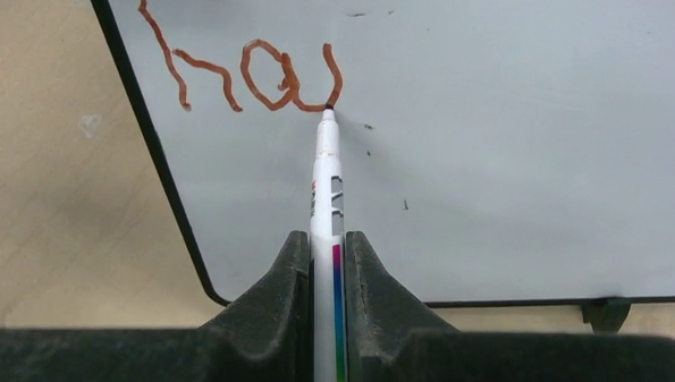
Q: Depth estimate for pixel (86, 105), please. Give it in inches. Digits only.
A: 13.1
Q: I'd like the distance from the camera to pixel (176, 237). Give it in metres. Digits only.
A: 0.316
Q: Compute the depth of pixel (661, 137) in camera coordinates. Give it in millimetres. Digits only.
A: 201
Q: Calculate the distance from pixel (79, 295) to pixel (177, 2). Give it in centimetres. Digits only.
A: 22.3
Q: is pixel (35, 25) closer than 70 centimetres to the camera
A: Yep.
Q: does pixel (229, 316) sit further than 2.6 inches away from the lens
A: Yep.
